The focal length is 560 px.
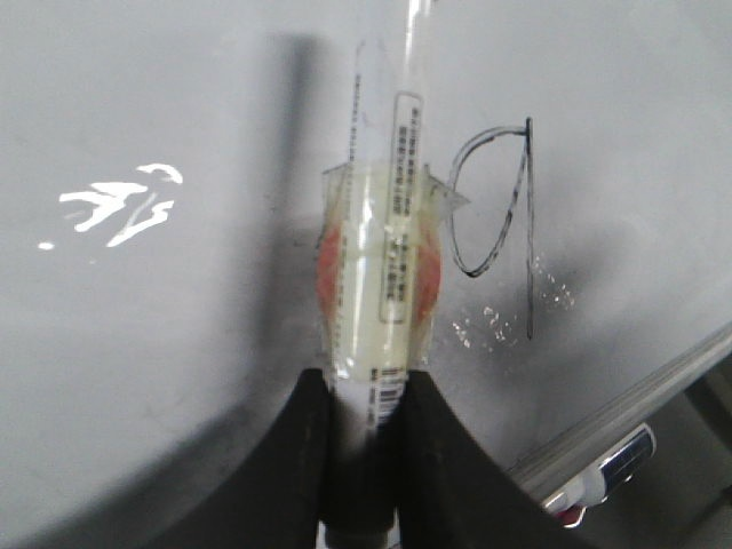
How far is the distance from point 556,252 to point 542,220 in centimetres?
1.8

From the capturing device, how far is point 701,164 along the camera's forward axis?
309 millimetres

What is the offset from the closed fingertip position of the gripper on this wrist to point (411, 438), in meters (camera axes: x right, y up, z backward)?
(0.008, 0.003, 0.024)

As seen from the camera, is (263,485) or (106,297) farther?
(106,297)

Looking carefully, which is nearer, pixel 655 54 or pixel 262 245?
pixel 262 245

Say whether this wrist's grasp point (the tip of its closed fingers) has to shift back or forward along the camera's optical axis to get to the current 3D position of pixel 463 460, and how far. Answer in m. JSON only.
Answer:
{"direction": "back", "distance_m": 0.035}

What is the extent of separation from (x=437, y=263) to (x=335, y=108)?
0.161 feet

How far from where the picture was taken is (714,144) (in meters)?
0.315

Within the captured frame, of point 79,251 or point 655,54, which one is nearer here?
point 79,251

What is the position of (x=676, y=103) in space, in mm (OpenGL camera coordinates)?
(150, 72, -275)

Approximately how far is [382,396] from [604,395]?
20.0cm

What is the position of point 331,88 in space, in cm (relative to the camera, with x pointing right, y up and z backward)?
(-0.9, 4.0, -13.9)

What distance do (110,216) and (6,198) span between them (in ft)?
0.056

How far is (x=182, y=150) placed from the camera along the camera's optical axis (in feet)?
0.381

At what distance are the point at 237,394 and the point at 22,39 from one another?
0.272 ft

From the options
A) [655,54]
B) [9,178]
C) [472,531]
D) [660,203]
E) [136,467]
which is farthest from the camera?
[660,203]

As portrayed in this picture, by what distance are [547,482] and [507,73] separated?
0.159 metres

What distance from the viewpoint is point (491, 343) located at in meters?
0.200

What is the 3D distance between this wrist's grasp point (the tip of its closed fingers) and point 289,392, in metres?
0.032

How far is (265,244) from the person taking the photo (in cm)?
13.2

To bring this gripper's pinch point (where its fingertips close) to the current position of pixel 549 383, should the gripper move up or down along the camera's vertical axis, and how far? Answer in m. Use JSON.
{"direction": "down", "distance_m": 0.021}

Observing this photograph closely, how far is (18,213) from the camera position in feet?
0.326

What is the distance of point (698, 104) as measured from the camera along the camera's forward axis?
293 millimetres

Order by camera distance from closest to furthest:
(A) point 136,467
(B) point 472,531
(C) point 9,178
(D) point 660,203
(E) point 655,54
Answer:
1. (B) point 472,531
2. (C) point 9,178
3. (A) point 136,467
4. (E) point 655,54
5. (D) point 660,203

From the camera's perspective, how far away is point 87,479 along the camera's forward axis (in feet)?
0.374

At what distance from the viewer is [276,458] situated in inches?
3.13

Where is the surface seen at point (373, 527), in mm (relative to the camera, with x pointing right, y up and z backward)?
(1, -49, -102)
